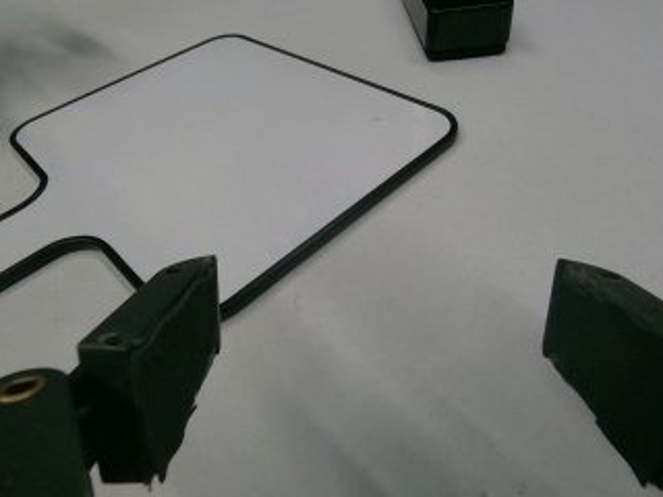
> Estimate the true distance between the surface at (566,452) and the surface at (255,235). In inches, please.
4.9 inches
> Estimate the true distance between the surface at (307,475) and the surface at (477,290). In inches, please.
3.1 inches
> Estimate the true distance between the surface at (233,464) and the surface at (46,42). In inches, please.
15.3 inches
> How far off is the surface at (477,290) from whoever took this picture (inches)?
5.9 inches
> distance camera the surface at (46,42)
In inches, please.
14.4 inches
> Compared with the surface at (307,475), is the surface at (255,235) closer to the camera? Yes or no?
No
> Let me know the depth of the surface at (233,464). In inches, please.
4.8 inches
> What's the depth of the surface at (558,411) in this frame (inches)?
4.8 inches
